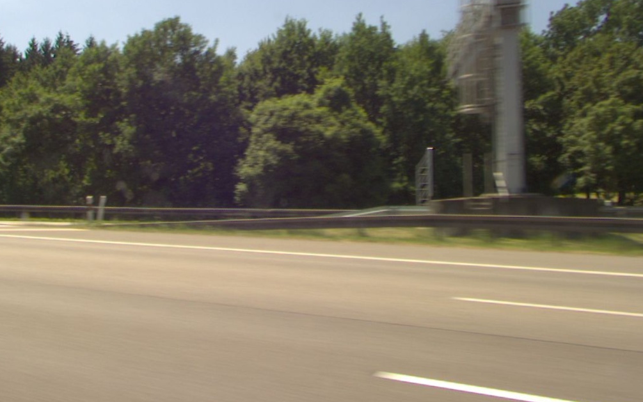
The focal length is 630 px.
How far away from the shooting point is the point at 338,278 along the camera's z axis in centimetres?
1030

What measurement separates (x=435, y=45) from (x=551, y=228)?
35.4 m

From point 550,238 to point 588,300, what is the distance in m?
7.17

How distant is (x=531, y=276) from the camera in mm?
11289

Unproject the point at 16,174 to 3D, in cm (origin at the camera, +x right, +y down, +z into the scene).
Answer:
(-1928, -157, 3736)

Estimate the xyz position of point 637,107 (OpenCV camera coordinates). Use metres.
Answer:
(23.26, -6.80, 51.38)

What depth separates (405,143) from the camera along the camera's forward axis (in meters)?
52.1

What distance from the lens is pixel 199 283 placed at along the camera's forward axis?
932 cm

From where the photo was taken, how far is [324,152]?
33.2 meters

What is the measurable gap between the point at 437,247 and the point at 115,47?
29.4m

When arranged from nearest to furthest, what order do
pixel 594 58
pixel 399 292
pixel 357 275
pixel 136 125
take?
pixel 399 292 < pixel 357 275 < pixel 136 125 < pixel 594 58

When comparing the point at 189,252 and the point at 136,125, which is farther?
the point at 136,125

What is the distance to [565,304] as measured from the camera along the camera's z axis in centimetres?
849

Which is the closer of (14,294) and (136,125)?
(14,294)

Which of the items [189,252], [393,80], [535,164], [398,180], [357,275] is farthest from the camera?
[535,164]

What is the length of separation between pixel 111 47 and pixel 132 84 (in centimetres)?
457

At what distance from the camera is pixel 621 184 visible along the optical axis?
2091 inches

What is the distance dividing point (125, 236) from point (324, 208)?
16.9 meters

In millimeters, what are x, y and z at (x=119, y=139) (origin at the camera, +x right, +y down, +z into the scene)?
(-11958, -3518, 35940)

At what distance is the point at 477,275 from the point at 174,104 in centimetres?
2772

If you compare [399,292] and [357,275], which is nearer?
[399,292]

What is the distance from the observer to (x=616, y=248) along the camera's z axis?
1532 cm

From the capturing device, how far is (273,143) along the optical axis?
32396 mm
